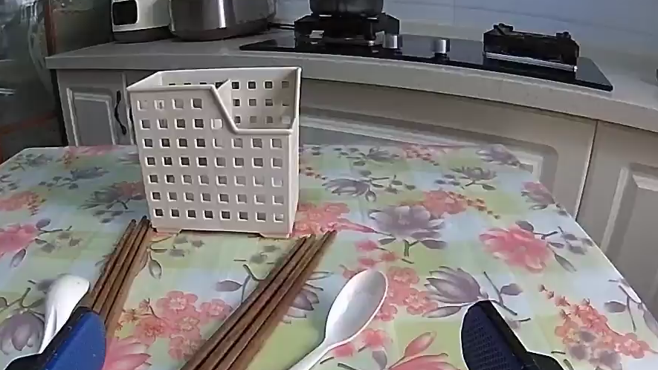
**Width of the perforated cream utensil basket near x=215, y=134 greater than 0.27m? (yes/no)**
No.

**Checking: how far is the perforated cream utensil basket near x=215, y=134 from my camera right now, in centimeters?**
That's 39.5cm.

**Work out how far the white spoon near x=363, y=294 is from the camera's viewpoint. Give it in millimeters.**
328mm or so.

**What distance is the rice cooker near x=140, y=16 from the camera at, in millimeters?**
Around 1357mm.

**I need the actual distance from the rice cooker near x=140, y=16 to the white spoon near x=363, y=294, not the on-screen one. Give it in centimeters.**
It comes to 131.5cm.

